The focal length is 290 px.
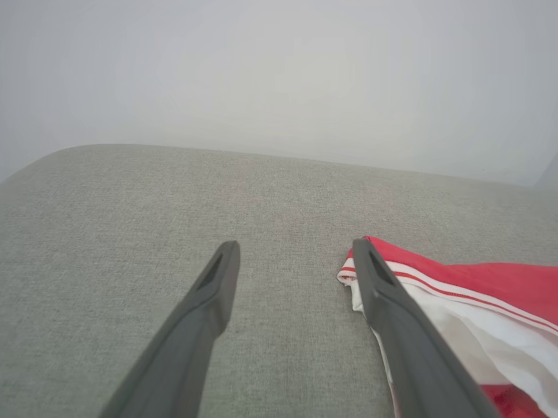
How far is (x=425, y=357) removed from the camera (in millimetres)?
59

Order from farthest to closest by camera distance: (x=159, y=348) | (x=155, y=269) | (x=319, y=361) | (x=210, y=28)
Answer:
(x=210, y=28)
(x=155, y=269)
(x=319, y=361)
(x=159, y=348)

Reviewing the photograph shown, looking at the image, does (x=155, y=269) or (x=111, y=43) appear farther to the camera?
(x=111, y=43)

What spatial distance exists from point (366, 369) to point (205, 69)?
572 millimetres

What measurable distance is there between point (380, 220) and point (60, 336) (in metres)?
0.29

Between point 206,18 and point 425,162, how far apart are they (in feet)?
1.79

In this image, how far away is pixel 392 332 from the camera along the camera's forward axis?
0.224 feet

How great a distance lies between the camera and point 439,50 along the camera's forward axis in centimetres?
51.8

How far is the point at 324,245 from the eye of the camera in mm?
268

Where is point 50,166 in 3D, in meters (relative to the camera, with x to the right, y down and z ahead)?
(-0.302, -0.056, 0.392)

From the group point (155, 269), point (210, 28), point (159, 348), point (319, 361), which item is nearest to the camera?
point (159, 348)

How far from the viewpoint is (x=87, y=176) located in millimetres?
361

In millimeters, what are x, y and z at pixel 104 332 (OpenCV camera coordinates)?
(-116, 83, 192)

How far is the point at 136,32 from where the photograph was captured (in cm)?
53.1

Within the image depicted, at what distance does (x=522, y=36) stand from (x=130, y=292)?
748 mm

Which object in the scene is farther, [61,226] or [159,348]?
[61,226]

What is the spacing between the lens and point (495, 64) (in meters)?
0.52

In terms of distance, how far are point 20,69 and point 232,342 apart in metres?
0.71

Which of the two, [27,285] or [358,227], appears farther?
[358,227]

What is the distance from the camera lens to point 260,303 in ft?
0.70

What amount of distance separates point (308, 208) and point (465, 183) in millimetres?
282

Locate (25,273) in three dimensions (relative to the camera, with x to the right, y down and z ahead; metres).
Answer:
(-0.202, 0.051, 0.232)

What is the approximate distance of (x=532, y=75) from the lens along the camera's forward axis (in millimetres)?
528
